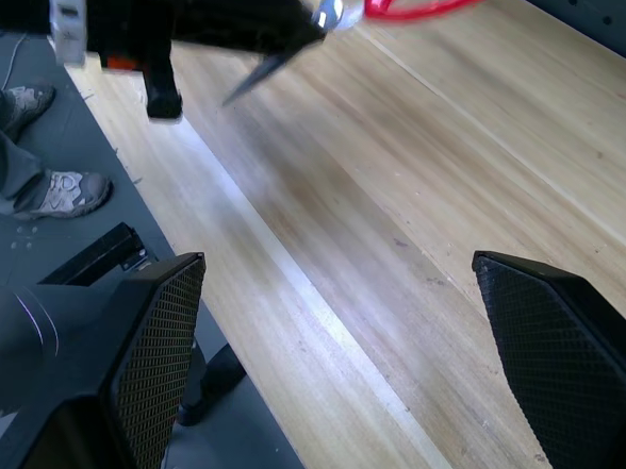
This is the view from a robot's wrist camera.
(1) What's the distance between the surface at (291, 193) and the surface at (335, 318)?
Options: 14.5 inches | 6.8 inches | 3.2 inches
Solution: 3.2 inches
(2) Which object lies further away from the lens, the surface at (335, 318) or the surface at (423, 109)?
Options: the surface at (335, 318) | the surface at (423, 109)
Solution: the surface at (423, 109)
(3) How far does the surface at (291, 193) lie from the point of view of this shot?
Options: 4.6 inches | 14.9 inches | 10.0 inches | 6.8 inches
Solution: 10.0 inches
